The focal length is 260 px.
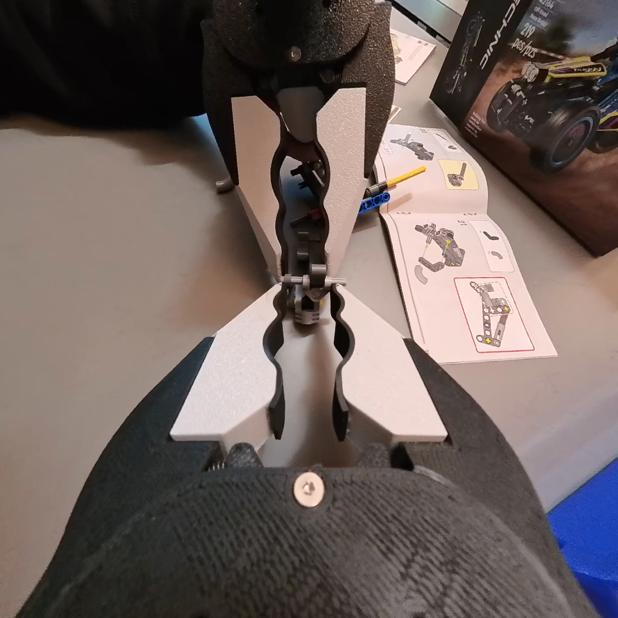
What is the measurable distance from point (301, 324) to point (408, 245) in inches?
4.34

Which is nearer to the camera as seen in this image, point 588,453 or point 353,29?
point 353,29

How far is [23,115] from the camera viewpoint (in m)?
0.238

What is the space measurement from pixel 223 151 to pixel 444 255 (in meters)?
0.174

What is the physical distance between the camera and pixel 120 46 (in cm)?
18.9

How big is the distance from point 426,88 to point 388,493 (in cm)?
45.0

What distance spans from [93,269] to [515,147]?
1.237 ft

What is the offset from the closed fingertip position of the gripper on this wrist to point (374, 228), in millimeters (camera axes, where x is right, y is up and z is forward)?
(56, 54, 69)

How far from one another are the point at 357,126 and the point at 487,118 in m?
0.228

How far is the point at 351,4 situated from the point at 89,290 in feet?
0.698

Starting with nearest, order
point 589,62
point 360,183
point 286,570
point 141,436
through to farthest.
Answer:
point 286,570 < point 141,436 < point 360,183 < point 589,62

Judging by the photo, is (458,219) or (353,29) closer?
(353,29)

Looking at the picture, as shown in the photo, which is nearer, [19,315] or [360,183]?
[360,183]

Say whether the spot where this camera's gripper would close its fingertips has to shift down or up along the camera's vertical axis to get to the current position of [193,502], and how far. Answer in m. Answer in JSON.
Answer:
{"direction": "down", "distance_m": 0.050}

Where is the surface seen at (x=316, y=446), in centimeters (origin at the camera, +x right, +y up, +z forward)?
(0.4, -7.6, 14.4)

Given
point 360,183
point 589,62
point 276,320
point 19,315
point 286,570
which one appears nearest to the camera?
point 286,570

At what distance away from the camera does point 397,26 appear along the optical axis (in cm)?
41.2

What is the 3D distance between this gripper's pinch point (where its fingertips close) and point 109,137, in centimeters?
24.7

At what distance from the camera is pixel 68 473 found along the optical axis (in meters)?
0.128

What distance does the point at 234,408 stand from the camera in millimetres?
69

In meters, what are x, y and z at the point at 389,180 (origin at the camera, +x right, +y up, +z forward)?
(0.065, 0.103, 0.207)

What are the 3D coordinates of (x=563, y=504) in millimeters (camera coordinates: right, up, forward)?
(137, -105, 140)

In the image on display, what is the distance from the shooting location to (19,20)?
0.179 m

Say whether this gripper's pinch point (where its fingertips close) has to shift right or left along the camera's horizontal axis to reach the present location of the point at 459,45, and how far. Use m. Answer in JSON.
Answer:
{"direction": "right", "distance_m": 0.155}

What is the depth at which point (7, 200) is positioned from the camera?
196mm

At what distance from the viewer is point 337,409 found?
0.074 metres

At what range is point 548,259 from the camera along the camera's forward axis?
223 mm
